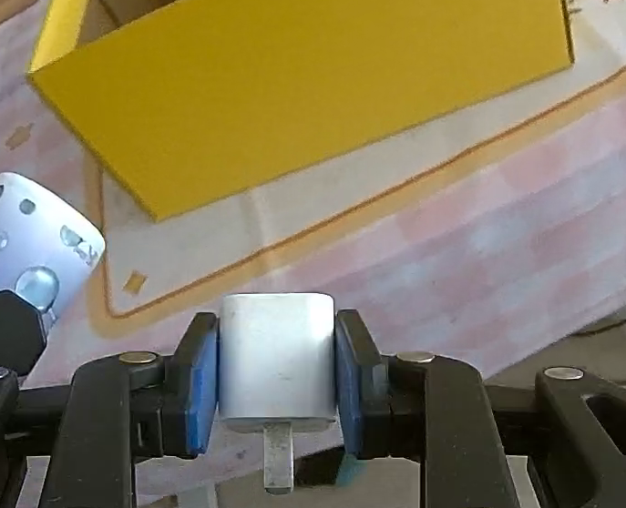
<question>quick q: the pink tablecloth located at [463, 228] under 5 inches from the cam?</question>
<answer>Nope</answer>
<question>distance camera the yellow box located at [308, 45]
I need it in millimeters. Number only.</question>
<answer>279</answer>
